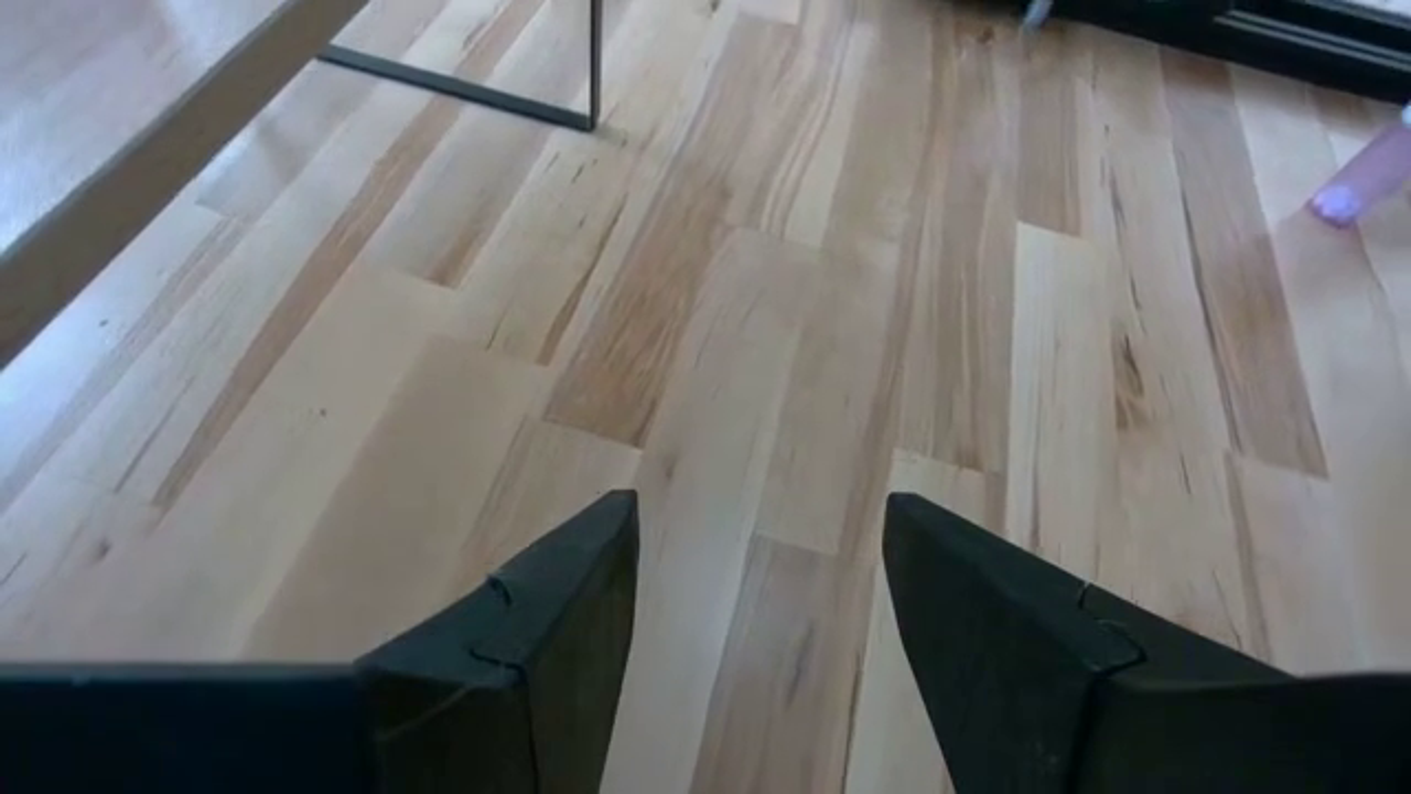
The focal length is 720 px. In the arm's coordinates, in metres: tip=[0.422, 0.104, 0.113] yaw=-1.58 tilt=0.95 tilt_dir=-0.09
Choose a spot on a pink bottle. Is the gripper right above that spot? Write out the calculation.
Pink bottle: pixel (1374, 175)
Where the gripper would land: (699, 701)
Error right in the image ≈ 0.331 m
Error up in the image ≈ 0.243 m
Image right, in the arm's axes = (cos(yaw), sin(yaw)) = (cos(-1.58), sin(-1.58)) = (-0.009, -1.000)
Image up, in the arm's axes = (-sin(yaw), cos(yaw)) = (1.000, -0.009)
Move = error right × image right + error up × image up = 0.331 × (-0.009, -1.000) + 0.243 × (1.000, -0.009) = (0.240, -0.333) m
New position = tip + move = (0.422, 0.104) + (0.240, -0.333) = (0.662, -0.229) m
Distance to move = √(0.240² + (-0.333)²) = 0.410 m
Lined up (within 0.02 m)? 0.410 ≥ 0.02, so no
